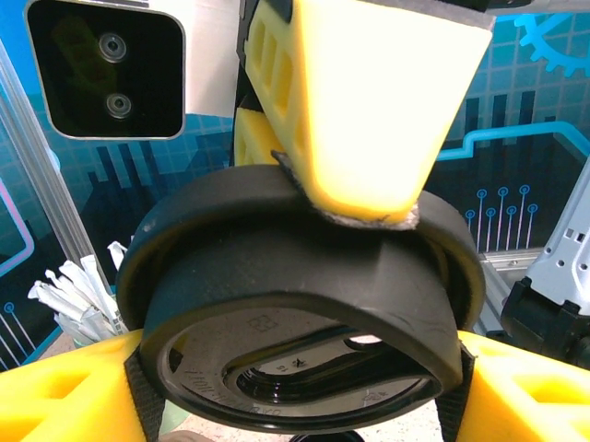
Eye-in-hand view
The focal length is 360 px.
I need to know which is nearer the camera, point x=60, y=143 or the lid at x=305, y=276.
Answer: Looks like the lid at x=305, y=276.
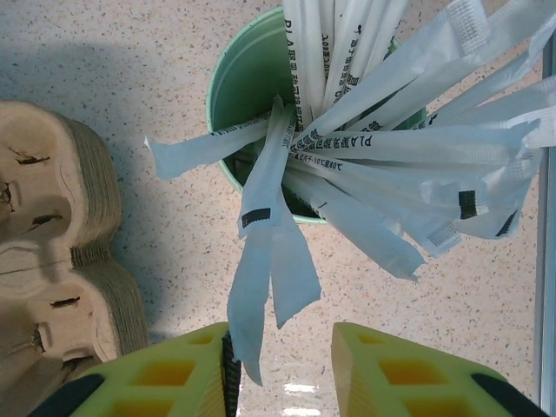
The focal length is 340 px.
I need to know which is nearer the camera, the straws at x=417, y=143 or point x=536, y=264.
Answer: Looks like the straws at x=417, y=143.
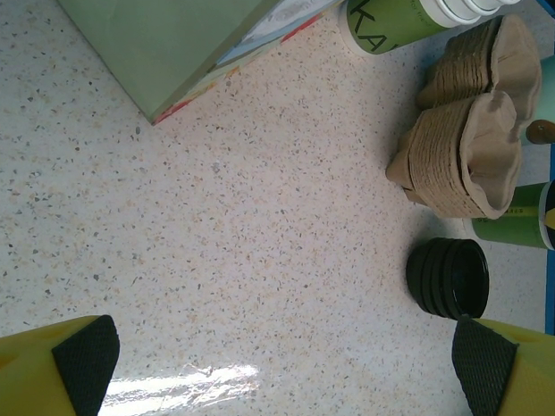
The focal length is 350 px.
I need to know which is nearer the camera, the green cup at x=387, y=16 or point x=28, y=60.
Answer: Looks like point x=28, y=60.
